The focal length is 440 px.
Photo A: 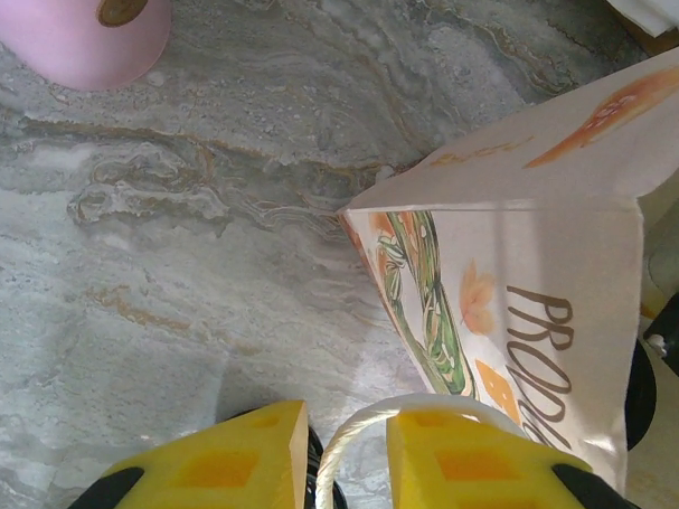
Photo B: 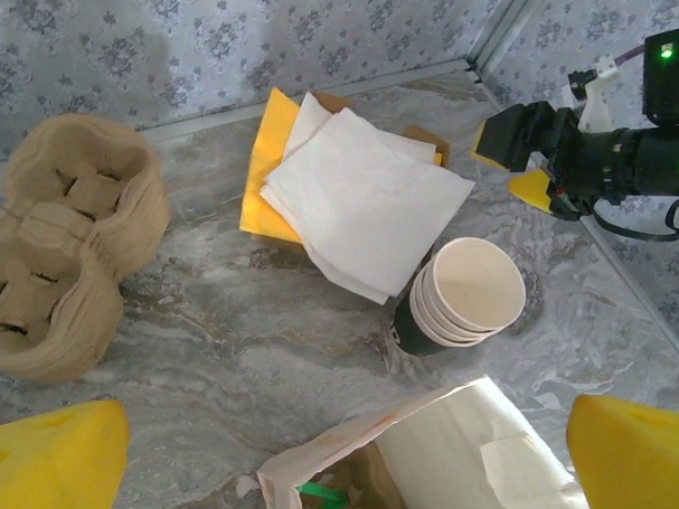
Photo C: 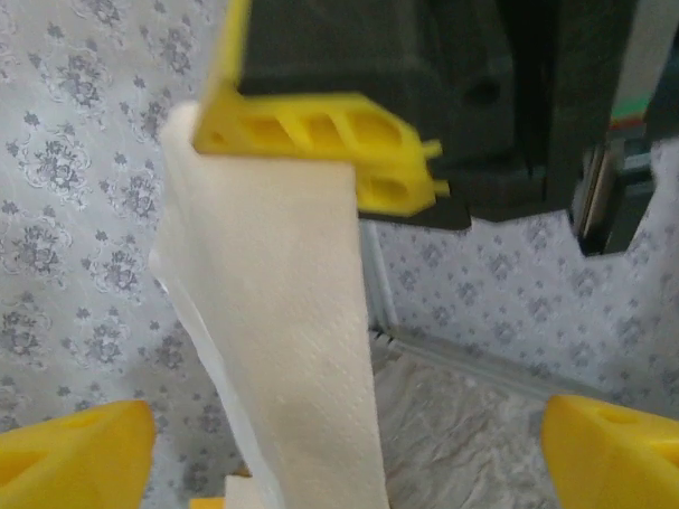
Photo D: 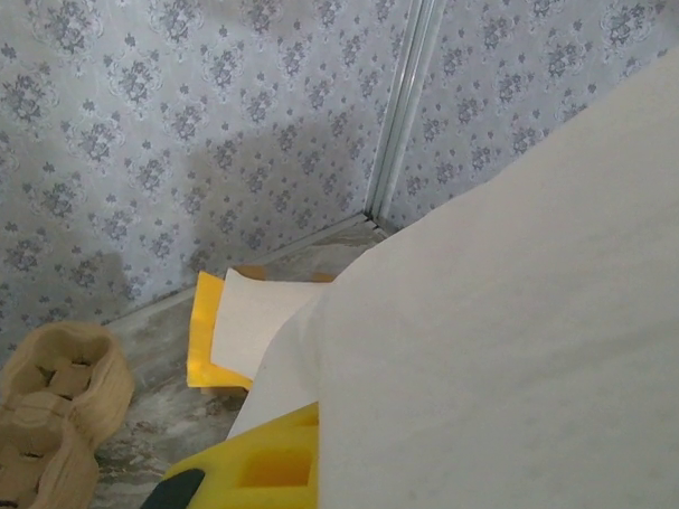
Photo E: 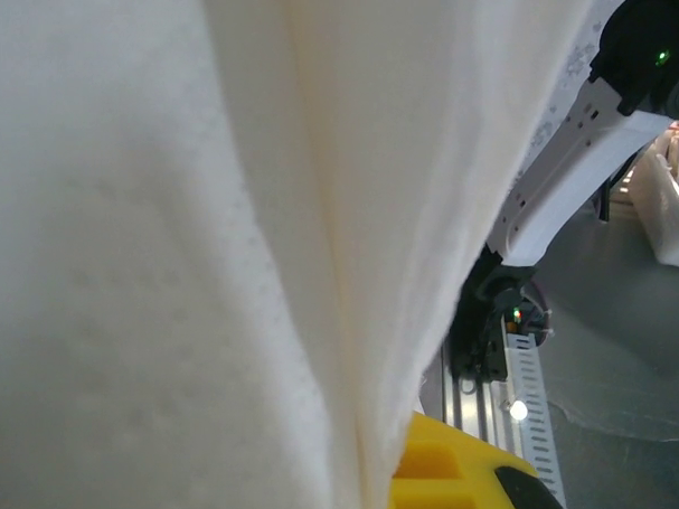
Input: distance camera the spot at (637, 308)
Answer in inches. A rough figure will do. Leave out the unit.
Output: 25
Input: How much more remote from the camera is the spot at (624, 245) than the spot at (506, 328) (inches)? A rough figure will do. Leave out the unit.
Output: 5
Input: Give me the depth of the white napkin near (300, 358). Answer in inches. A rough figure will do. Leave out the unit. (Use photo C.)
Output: 3
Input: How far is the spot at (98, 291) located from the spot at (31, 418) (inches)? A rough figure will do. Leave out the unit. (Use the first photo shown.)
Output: 4
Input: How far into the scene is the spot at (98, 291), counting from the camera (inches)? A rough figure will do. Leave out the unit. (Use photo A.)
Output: 12
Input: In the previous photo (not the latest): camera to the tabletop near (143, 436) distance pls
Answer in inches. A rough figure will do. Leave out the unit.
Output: 22
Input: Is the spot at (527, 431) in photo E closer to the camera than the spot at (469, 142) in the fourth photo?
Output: Yes
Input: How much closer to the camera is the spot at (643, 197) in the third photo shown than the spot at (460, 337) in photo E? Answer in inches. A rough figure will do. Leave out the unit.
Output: 19
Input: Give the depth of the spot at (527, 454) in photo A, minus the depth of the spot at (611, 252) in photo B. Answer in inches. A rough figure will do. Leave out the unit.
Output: -24
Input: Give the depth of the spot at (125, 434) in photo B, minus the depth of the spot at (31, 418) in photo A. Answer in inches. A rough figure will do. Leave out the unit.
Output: -8
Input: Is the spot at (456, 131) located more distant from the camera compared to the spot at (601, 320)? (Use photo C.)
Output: No
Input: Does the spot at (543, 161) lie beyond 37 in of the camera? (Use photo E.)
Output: No
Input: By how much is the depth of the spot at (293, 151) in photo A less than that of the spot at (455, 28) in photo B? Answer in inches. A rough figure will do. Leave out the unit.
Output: 15
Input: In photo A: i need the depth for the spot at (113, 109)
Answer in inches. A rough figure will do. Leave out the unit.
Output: 12
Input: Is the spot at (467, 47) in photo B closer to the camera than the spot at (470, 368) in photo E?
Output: No
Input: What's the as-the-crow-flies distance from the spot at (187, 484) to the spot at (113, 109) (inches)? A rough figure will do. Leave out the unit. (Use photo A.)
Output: 12
